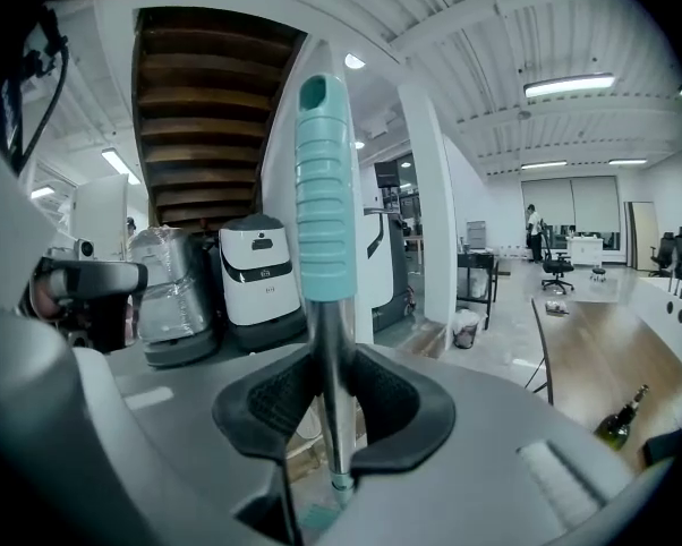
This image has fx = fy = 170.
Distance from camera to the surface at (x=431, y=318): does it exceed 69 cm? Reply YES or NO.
YES
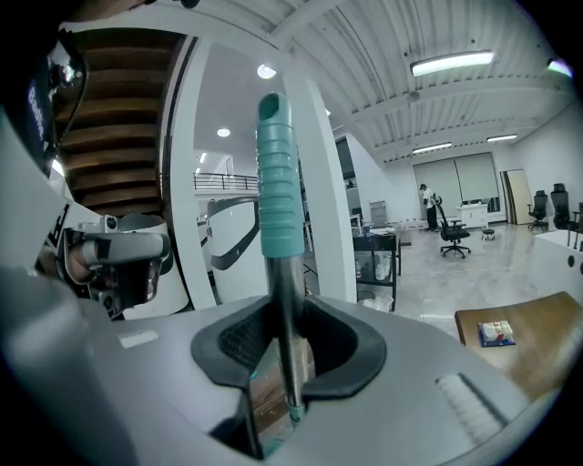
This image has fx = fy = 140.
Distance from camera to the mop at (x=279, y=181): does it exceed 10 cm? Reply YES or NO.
NO
